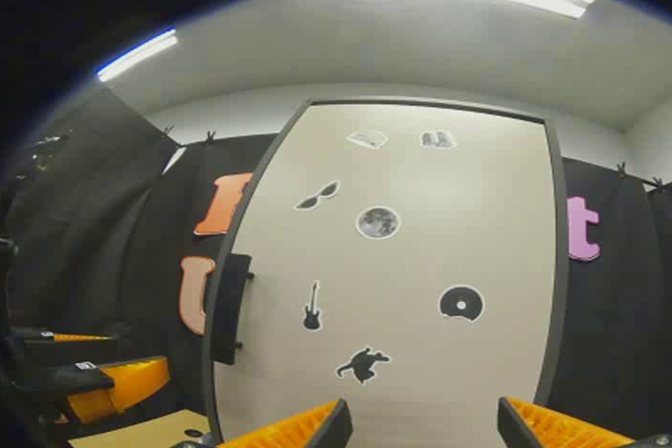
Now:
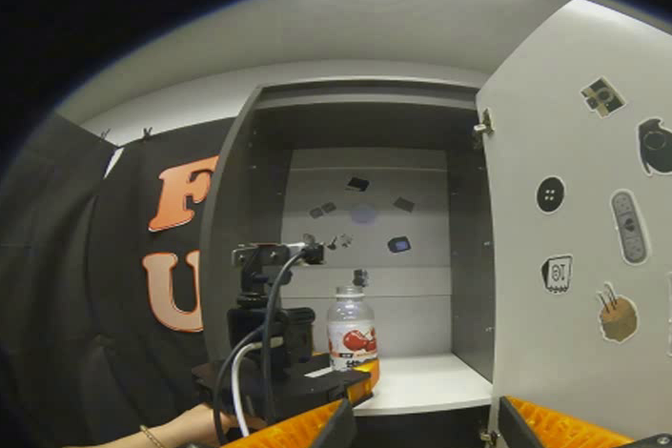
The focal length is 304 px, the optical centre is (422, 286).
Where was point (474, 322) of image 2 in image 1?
hidden
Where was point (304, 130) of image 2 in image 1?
hidden
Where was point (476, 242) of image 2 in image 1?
hidden
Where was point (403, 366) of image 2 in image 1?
hidden
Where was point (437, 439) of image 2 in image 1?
hidden
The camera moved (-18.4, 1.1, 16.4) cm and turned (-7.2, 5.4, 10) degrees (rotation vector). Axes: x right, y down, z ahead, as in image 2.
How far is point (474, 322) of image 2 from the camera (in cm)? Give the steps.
Match in image 1: hidden, so can't triangulate
Depth by eye ≈ 52.6 cm
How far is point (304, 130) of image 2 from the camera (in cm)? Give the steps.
Match in image 1: hidden, so can't triangulate
Depth by eye ≈ 50.6 cm
